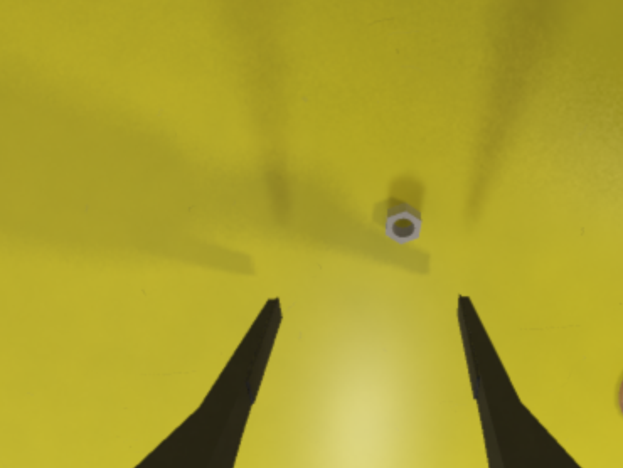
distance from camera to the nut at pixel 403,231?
15.4 cm

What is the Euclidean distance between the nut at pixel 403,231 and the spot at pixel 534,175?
5.3 cm

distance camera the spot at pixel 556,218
14.1 cm

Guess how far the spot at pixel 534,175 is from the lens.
13.3 cm

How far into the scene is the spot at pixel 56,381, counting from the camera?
24.4 cm

